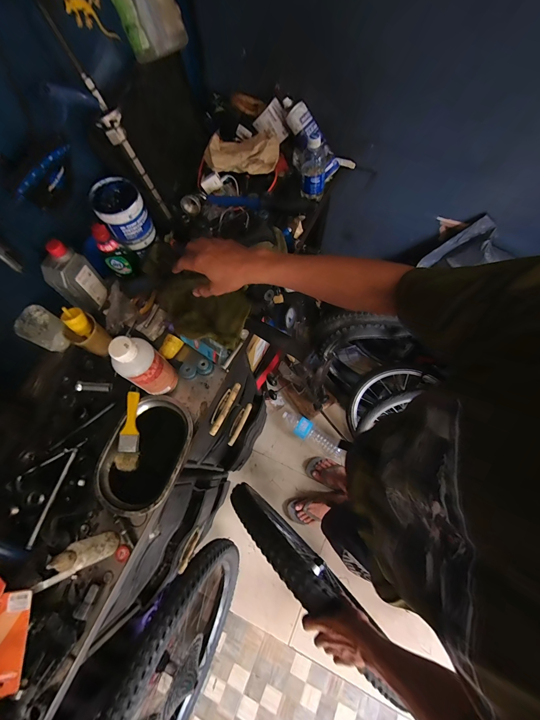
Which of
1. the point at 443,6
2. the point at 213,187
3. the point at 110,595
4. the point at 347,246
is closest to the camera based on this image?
the point at 443,6

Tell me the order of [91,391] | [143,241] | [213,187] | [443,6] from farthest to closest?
[213,187] → [143,241] → [91,391] → [443,6]

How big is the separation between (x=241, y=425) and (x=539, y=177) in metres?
0.978

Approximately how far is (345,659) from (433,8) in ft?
3.383

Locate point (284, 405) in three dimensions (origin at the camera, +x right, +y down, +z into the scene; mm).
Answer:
(70, 224, 1455)

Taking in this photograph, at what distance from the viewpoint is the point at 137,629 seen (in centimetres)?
107.4

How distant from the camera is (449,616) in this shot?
0.233 metres

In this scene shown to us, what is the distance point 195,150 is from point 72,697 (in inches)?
57.05

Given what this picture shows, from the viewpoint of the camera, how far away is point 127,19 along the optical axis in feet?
1.010

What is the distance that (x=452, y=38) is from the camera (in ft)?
1.332

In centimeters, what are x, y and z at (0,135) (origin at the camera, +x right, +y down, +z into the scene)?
(-41.9, -34.8, 45.4)

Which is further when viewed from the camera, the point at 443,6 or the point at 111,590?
the point at 111,590

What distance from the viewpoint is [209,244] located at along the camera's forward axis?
48.8 centimetres

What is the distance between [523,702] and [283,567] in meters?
0.558

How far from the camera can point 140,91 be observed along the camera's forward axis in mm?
623

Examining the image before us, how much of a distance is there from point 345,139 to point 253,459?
124.8cm

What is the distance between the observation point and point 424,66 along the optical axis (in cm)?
49.4

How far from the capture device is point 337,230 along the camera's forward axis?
1.068 meters

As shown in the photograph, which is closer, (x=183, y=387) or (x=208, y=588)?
(x=183, y=387)

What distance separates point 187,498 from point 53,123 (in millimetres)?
837

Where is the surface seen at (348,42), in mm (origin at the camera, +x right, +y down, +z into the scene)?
(150, -605, 557)

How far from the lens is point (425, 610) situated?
266 mm

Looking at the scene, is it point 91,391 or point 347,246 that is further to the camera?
point 347,246
